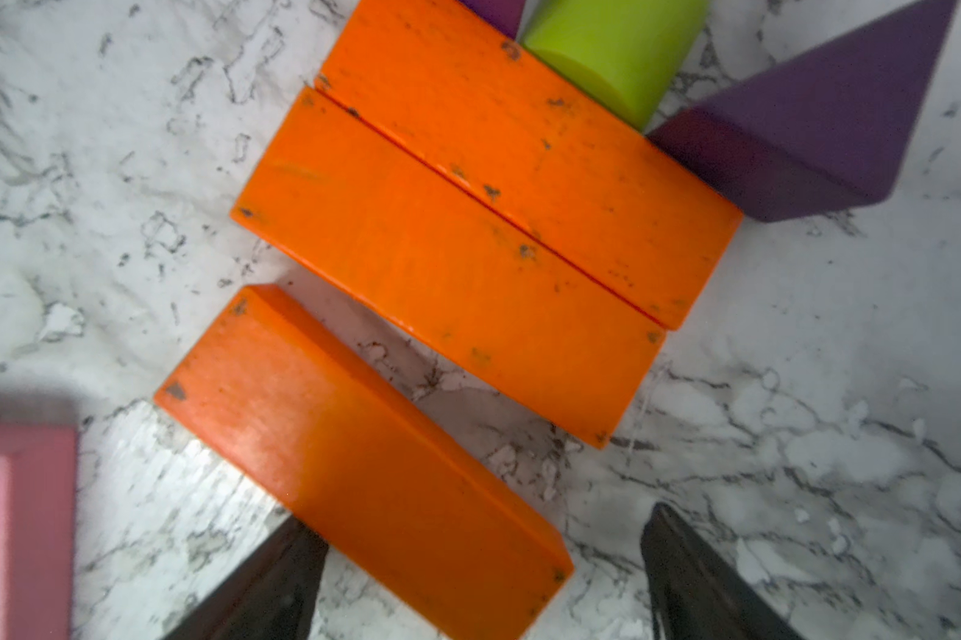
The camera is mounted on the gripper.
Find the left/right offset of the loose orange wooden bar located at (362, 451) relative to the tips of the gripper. 2.7 cm left
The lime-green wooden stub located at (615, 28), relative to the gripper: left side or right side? right
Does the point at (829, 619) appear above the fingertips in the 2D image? no
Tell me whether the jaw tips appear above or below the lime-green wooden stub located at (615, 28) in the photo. below
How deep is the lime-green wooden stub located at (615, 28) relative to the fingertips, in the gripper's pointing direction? 3.3 cm
